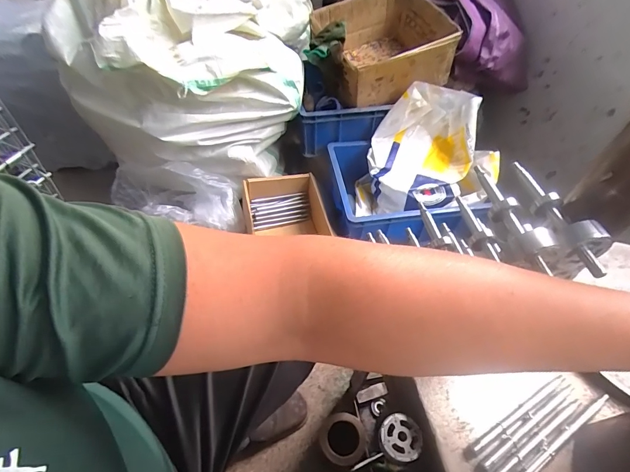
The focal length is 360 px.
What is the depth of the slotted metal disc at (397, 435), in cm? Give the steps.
Edge pixels: (400, 412), (400, 464)
Real size ≈ 6.4 cm
Apparent size = 464 − 412 = 52 px
Distance = focal length × real size ÷ apparent size = 360 × 6.4 ÷ 52 = 44.3 cm
